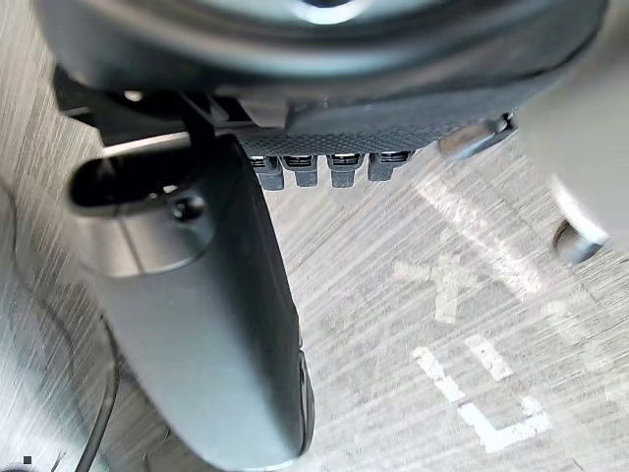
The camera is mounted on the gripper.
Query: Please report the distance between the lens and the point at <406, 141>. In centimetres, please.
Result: 8.3
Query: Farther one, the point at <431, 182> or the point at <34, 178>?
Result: point at <34, 178>
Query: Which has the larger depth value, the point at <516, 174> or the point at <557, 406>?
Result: point at <557, 406>
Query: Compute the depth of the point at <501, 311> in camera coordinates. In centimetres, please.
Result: 57.9
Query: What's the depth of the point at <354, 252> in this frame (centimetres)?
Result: 66.0
